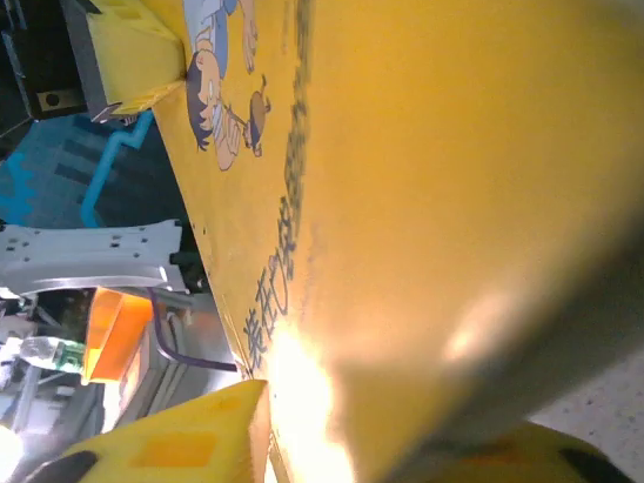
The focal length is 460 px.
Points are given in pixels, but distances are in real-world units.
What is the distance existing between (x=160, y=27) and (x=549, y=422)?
0.948ft

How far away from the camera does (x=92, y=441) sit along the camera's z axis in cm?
6.7

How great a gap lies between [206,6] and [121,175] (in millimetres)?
667

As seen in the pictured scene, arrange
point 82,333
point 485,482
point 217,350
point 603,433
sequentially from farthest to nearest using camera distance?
point 82,333
point 217,350
point 603,433
point 485,482

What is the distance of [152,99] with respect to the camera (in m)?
0.192

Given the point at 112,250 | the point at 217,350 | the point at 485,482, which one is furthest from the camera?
the point at 217,350

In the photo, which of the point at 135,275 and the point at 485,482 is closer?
the point at 485,482

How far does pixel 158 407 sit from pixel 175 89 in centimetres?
74.4

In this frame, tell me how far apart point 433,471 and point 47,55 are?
24.0cm

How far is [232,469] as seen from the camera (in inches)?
2.36

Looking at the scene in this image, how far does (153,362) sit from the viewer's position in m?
0.773

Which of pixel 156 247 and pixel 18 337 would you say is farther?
pixel 18 337

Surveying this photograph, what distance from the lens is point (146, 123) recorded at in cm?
71.2

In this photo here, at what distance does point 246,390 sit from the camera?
0.272 ft

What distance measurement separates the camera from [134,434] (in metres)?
0.068

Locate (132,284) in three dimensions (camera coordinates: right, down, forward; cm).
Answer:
(-20.1, 4.6, 48.6)

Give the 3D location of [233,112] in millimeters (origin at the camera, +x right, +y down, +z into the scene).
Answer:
(-27, -39, 139)

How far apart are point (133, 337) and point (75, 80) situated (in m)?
0.753

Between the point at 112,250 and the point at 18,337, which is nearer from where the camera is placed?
the point at 112,250

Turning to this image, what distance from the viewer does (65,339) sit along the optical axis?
3.400ft

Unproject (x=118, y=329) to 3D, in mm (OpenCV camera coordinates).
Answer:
(-387, 167, 870)

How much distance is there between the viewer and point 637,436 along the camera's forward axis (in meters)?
0.234

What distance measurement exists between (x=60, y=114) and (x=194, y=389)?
1.945 feet
